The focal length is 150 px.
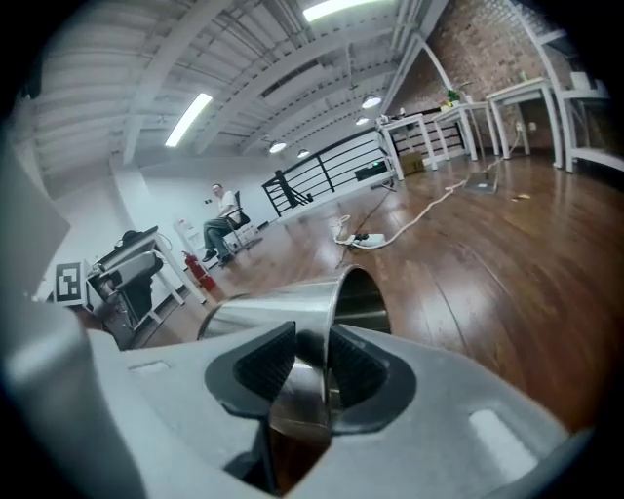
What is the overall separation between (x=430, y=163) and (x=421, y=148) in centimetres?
33.4

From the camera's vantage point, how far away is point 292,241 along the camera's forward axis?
4.550 feet

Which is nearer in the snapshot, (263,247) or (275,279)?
(275,279)

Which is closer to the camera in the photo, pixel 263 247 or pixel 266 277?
pixel 266 277

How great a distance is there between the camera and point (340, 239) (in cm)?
91.9

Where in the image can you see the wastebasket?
(284, 303)

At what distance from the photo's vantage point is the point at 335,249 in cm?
82.7

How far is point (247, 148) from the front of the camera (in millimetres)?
4003

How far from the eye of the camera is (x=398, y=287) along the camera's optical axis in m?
0.404

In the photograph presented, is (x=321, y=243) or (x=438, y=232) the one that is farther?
(x=321, y=243)

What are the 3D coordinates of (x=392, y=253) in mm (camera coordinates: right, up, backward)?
(313, -16, -554)

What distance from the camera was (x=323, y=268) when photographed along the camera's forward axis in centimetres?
70.5

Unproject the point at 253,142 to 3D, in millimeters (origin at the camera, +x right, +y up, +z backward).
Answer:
(-1983, 3430, -3873)

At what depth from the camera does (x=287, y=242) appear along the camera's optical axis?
4.760ft

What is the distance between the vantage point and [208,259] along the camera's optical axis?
1.997 meters

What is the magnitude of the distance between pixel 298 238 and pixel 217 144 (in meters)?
4.383

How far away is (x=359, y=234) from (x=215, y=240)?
2094 mm

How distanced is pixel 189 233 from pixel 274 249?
211.1 centimetres
